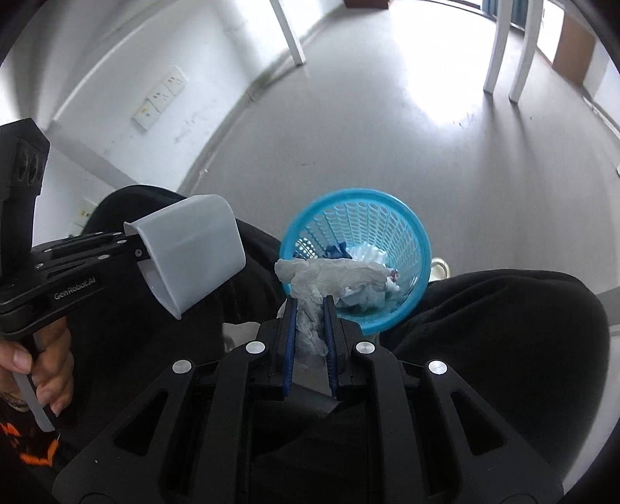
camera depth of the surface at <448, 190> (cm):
64.3
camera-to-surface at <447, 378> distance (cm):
5.9
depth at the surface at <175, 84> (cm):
61.1
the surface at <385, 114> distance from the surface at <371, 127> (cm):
9.9
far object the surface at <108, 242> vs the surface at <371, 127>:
surface at <371, 127>
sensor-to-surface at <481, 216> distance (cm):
58.9
